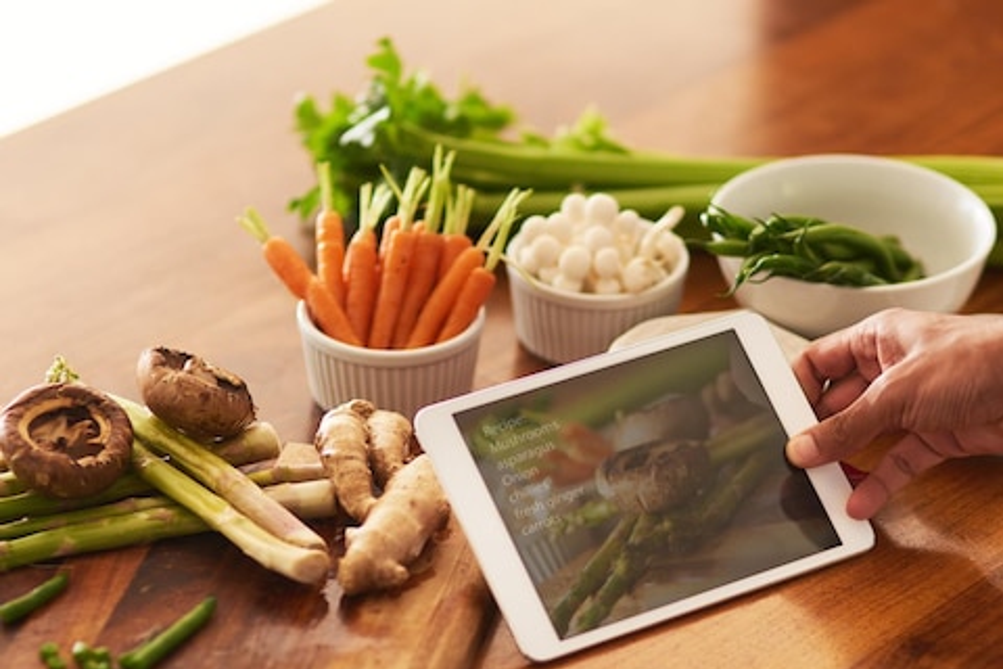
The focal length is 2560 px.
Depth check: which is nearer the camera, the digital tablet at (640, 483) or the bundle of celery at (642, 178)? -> The digital tablet.
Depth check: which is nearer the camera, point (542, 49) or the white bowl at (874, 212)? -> The white bowl at (874, 212).
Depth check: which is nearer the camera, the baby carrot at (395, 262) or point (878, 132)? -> The baby carrot at (395, 262).
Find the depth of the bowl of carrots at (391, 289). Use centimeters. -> 141.7 centimeters.
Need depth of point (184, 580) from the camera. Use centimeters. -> 129.1 centimeters.
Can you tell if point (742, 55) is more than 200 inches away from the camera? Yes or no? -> No.
